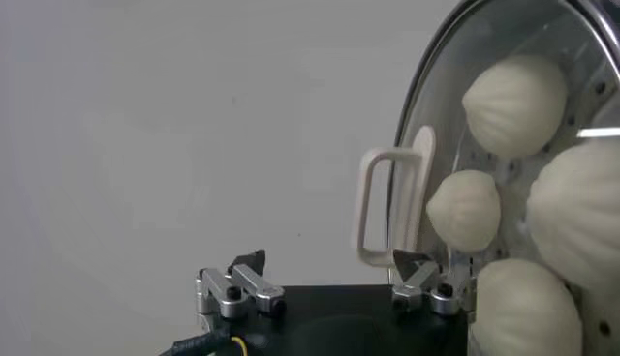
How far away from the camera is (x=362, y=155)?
0.563 metres

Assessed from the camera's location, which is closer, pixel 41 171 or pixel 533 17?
pixel 533 17

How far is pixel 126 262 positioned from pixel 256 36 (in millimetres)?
466

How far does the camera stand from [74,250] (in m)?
0.572

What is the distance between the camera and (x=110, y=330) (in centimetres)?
57.6

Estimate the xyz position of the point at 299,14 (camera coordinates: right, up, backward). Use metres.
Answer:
(-0.023, 0.283, -0.541)

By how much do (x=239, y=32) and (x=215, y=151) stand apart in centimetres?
21.0

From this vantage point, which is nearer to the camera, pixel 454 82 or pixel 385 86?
pixel 454 82

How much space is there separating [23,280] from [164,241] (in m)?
0.268

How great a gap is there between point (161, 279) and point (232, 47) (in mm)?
431

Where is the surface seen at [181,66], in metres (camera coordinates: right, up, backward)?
(-0.231, 0.201, -0.555)

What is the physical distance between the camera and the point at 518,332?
191mm

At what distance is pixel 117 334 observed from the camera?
576 millimetres

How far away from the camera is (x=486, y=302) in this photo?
0.213m

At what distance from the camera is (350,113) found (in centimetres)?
55.6

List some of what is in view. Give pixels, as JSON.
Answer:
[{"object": "handle", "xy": [364, 207]}]

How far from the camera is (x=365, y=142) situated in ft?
1.838

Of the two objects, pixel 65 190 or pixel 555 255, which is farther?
pixel 65 190
